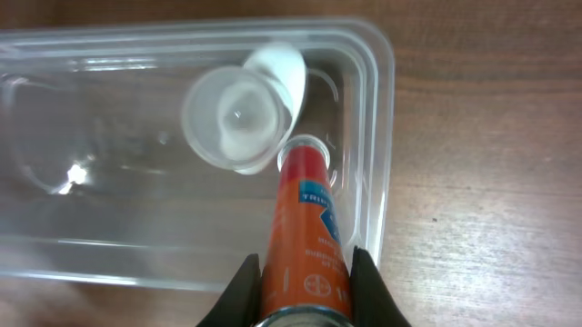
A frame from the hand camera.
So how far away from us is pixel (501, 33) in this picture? 19.7 centimeters
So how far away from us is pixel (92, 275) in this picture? 30.2 centimeters
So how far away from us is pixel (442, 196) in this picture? 23.2 centimeters
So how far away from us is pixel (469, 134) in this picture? 21.7 centimeters
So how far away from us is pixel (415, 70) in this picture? 21.0 centimeters
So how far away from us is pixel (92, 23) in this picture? 23.0 centimeters
